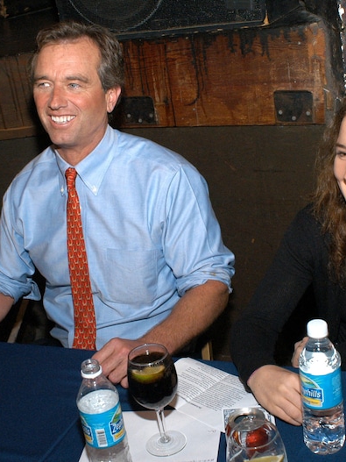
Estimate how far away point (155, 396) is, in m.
1.279
